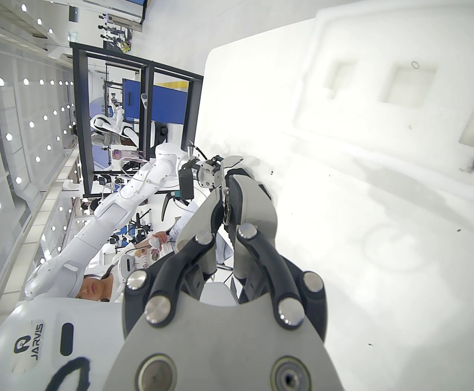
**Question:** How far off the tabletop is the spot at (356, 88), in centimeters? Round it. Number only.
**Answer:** 3

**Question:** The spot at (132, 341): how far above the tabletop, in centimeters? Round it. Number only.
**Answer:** 32

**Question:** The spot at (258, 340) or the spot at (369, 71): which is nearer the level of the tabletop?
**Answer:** spot at (369, 71)

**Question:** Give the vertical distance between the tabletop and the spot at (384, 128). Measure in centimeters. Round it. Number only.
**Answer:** 4

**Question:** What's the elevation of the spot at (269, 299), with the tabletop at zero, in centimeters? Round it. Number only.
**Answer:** 27

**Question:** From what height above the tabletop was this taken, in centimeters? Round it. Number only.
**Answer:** 32

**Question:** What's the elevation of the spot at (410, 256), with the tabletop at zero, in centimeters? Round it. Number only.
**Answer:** 0

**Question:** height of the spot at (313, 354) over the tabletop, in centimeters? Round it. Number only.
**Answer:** 27

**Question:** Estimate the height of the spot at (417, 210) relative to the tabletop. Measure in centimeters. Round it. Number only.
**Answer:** 0

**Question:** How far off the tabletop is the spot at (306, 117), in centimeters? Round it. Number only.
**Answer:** 4

